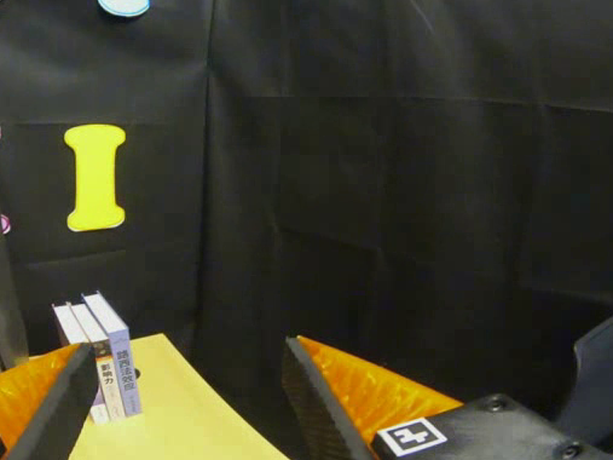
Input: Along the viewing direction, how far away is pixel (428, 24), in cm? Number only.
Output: 66.8
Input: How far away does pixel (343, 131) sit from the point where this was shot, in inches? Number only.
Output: 34.1
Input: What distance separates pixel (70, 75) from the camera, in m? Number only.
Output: 0.752
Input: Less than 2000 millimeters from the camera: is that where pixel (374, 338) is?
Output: yes
